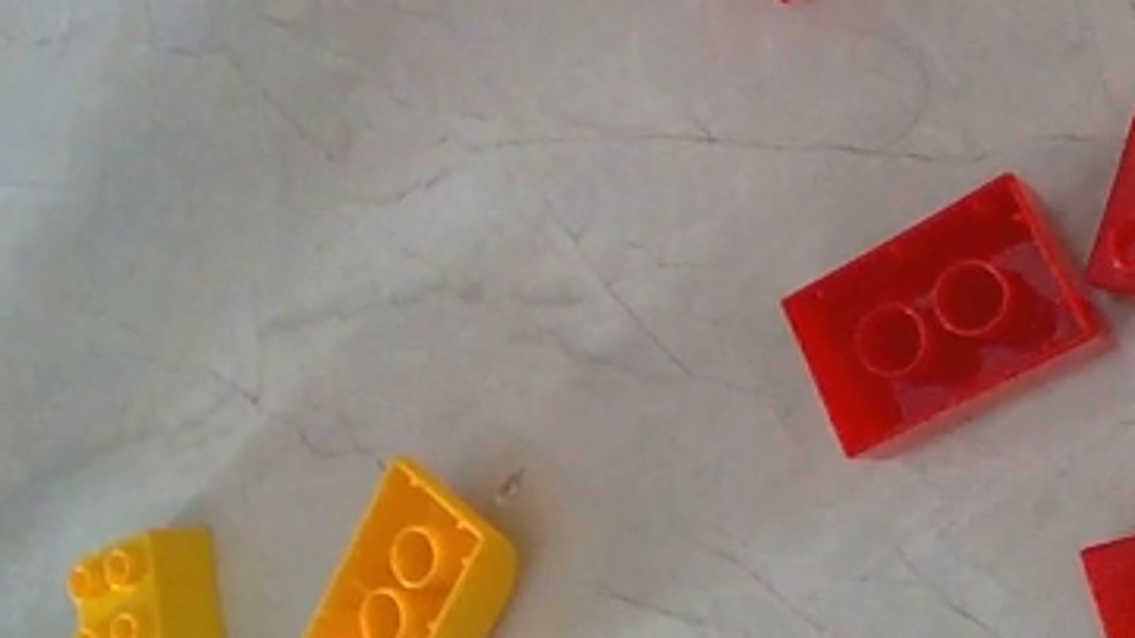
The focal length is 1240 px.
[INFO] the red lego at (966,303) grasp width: 3.1 cm
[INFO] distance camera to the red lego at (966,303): 21.3 cm
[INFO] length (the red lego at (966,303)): 4.9 cm
